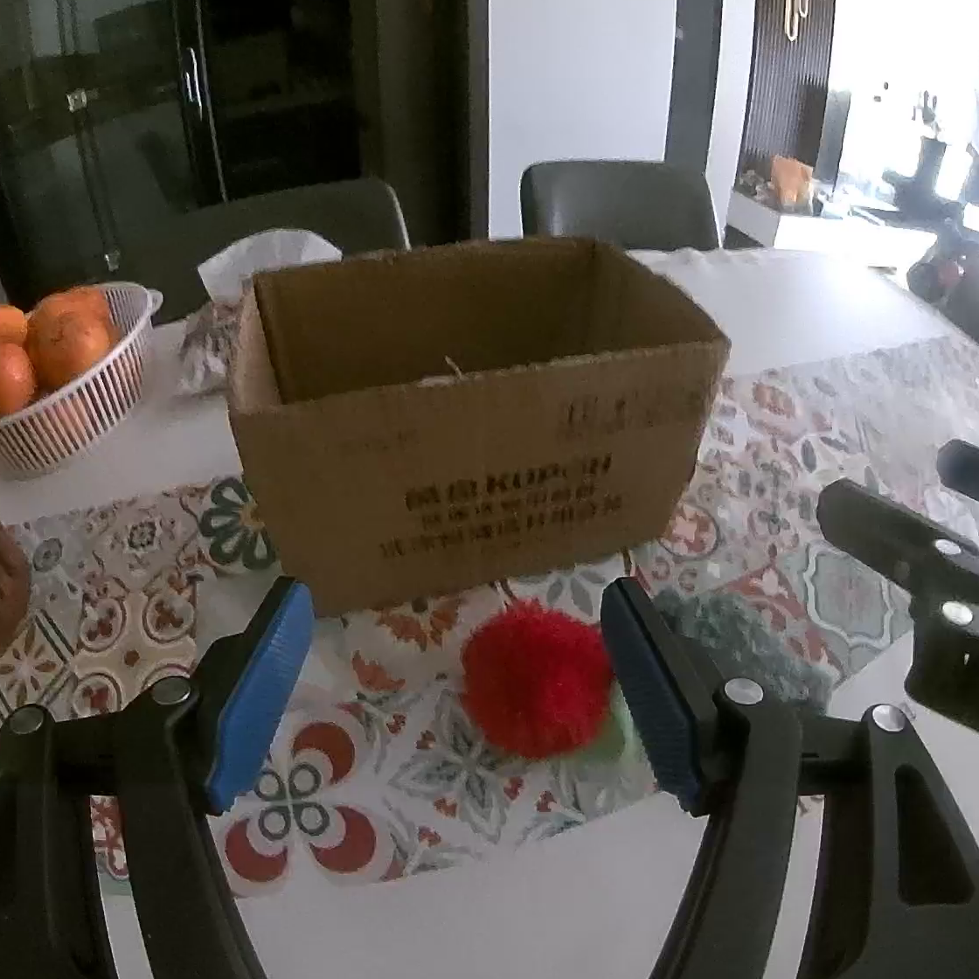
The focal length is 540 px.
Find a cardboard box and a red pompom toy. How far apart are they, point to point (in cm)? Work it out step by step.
Cardboard box: pixel (460, 416), depth ≈ 22.2 cm
Red pompom toy: pixel (538, 672), depth ≈ 21.4 cm
Offset across the image ≈ 11.4 cm
Depth offset = 22.2 - 21.4 = 0.8 cm
Distance = √(offset across the image² + depth offset²) = √(11.4² + 0.8²) = 11.4 cm
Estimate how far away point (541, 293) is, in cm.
35.7
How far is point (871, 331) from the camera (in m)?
0.569
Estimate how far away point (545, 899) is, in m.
0.183
